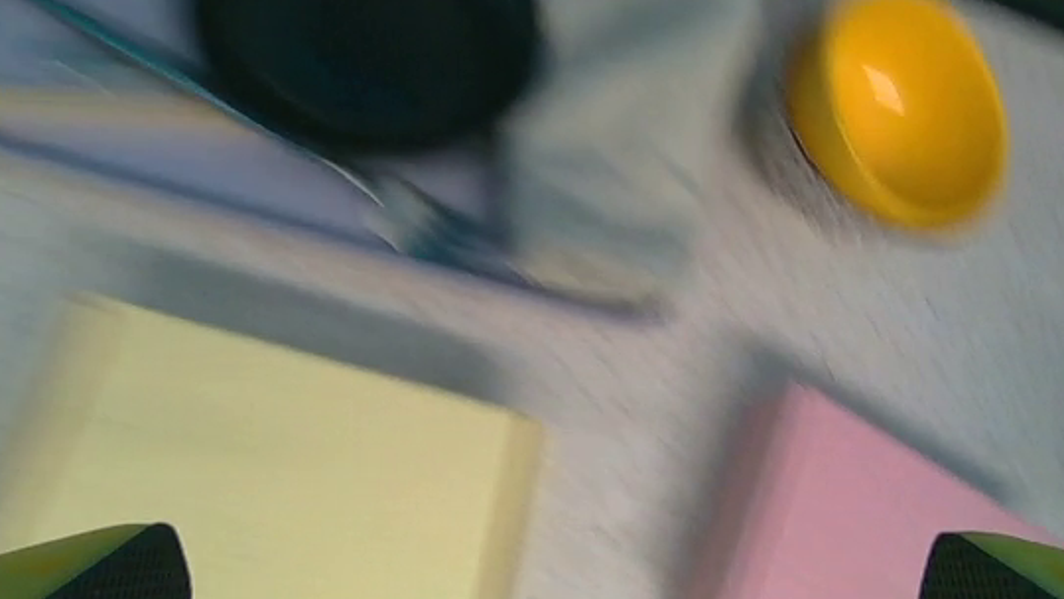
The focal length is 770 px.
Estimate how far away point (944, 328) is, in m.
0.40
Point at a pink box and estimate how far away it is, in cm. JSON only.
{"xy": [802, 596], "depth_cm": 27.7}
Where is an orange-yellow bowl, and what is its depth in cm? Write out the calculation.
Pixel: (893, 101)
Endpoints: (830, 12), (974, 214)
Span in the image = sqrt((974 - 830)^2 + (214 - 12)^2) = 248 px
True span ≈ 10.9 cm
Distance = focal length * true span / span in the image = 770 * 10.9 / 248 = 33.8 cm
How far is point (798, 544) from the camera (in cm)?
28.3
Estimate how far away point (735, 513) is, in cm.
30.2
